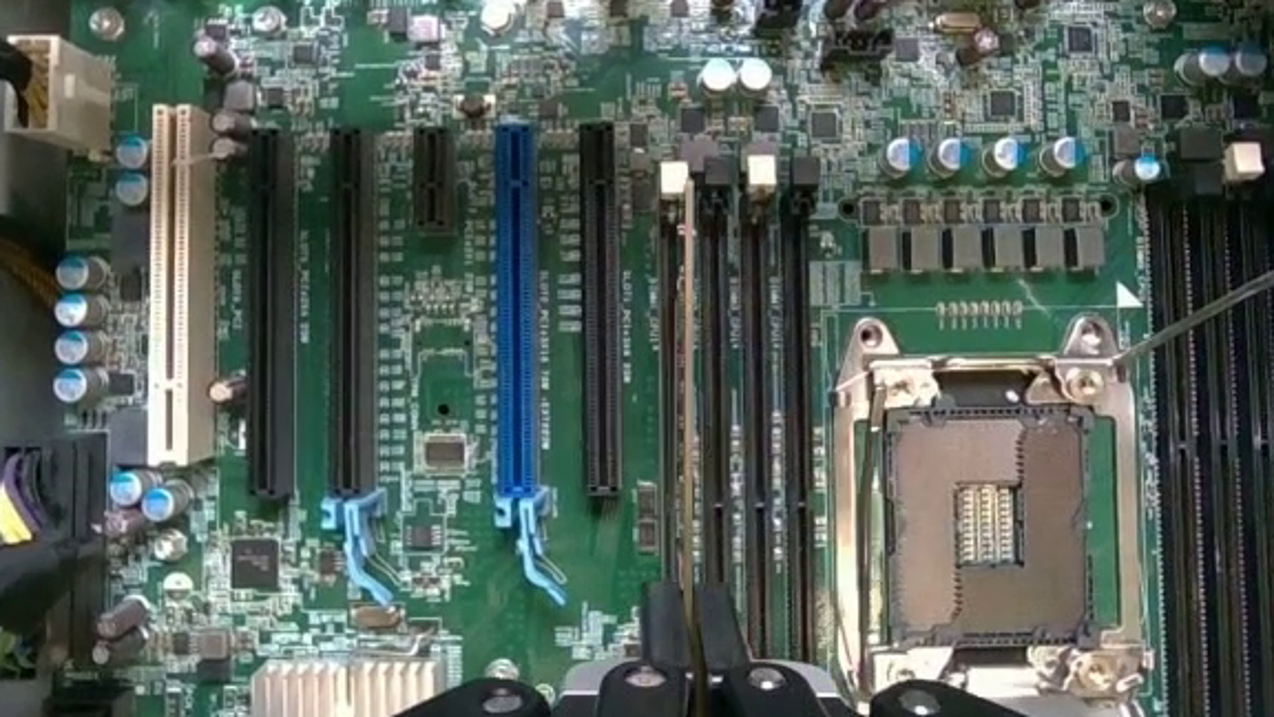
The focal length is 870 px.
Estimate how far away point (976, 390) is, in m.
0.22
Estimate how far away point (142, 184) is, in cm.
21.4
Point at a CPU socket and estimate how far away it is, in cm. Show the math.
Pixel: (989, 507)
Edge pixels: (984, 357), (990, 675)
Apparent size = sqrt((990 - 984)^2 + (675 - 357)^2) = 318 px
Physical size ≈ 7.8 cm
Distance = focal length * physical size / apparent size = 870 * 7.8 / 318 = 21.3 cm
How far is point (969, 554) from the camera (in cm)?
21.6
